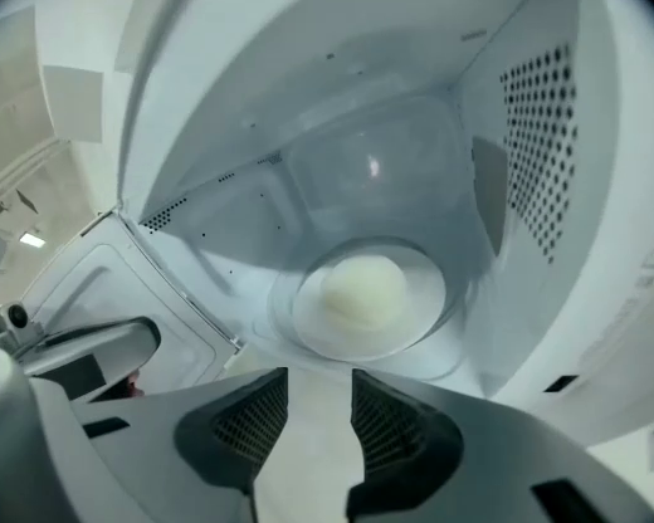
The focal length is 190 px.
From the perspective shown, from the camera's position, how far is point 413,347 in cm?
13.9

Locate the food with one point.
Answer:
(365, 296)

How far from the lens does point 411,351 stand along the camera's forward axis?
13.7cm

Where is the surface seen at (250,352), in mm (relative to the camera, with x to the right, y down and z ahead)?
(-113, 134, 251)

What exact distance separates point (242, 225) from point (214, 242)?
54 millimetres

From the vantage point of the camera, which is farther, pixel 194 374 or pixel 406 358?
pixel 194 374

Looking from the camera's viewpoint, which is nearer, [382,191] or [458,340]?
[458,340]

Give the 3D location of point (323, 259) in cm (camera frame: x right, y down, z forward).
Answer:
(-0.5, -0.3, 31.2)

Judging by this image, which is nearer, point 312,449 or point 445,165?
point 312,449

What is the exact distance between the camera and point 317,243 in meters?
0.361

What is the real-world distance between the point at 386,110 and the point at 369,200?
139mm

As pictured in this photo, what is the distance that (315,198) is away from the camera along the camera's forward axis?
35.1cm

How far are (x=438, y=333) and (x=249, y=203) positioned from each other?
0.296 meters

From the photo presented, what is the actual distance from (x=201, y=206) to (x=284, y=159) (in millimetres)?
174

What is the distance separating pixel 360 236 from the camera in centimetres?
32.5

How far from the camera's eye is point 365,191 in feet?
0.987

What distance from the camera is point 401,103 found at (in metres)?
0.190

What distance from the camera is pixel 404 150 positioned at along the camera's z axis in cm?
23.5
